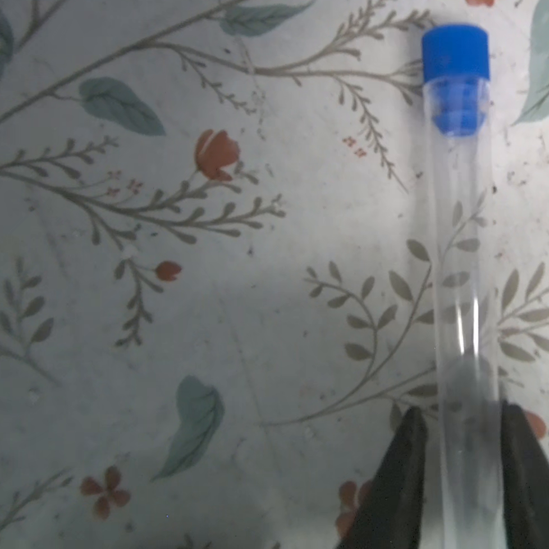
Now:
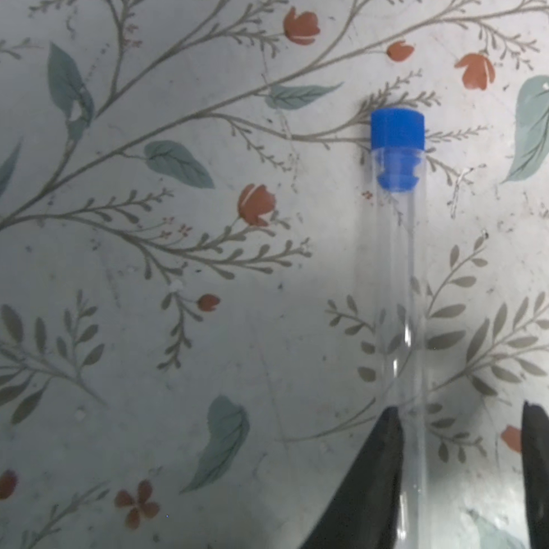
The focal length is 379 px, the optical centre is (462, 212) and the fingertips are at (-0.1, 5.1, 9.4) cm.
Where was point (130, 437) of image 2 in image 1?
[91, 420]
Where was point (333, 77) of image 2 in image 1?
out of view
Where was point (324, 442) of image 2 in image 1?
[309, 426]
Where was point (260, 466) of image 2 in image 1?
[238, 452]
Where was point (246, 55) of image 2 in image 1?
out of view
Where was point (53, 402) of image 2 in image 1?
[2, 383]
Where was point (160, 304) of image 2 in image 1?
[113, 273]
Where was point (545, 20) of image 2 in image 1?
out of view
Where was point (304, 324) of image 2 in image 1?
[280, 295]
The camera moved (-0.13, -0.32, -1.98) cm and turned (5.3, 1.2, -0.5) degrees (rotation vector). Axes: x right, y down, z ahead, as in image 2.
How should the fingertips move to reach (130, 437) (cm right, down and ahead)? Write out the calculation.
In image 1: (91, 420)
Lens distortion: small
Corrected for the turn = (91, 420) rotated by (-5.3, -1.2, 0.5) degrees = (50, 470)
Parallax in x = 50 - 130 = -80 px
Pixels from centre = 50 - 462 = -412 px
Depth = (focal length * move right - pixels from centre * move ahead) / parallax = (379 * (-0.13) - (-412) * (-1.98)) / (-80) = (-49.27 - 815.76) / (-80) = -865.03 / (-80) = 10.8 cm
Right of the camera ~ -9.5 cm
Down from the camera ~ 6.0 cm
From the fingertips = (right, down, depth) - fingertips = (-9.5, 6.0, 10.8) - (-0.1, 5.1, 9.4) = (-9.4, 0.9, 1.4) cm
Between the fingers? no
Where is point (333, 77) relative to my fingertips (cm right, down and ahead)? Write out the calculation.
In image 1: out of view, so can't triangulate
Depth by eye ~ 11.7 cm
Right of the camera ~ -4.0 cm
Down from the camera ~ -3.9 cm
From the fingertips = (right, down, depth) - fingertips = (-4.0, -3.9, 11.7) - (-0.1, 5.1, 9.4) = (-3.9, -9.0, 2.3) cm
Between the fingers? no
